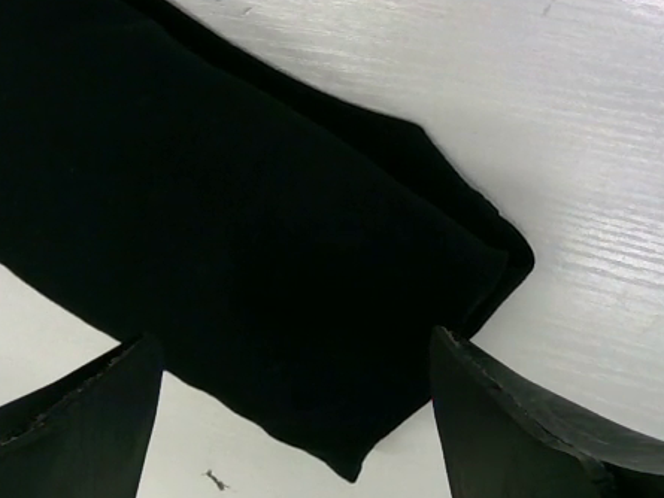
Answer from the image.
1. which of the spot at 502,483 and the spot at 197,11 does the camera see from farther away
spot at 197,11
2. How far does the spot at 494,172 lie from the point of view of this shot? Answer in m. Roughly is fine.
0.18
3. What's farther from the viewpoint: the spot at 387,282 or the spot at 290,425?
spot at 290,425
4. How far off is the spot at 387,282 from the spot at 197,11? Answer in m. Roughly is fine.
0.10
